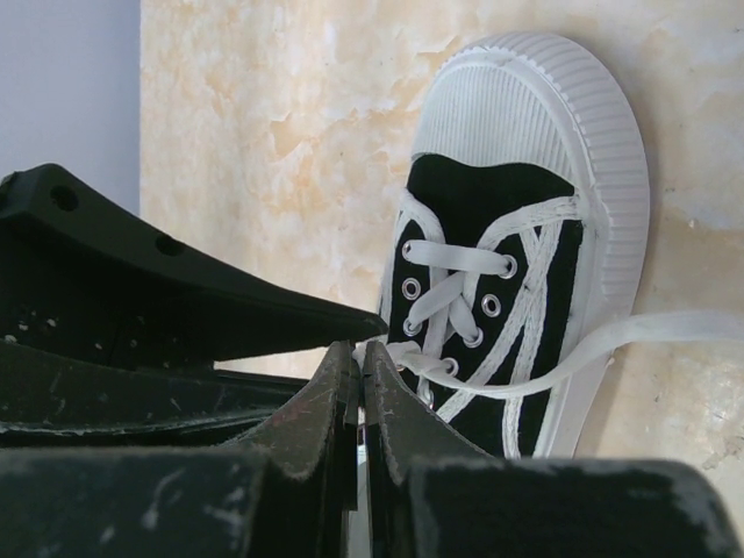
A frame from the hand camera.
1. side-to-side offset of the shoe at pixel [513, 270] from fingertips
right: 53mm
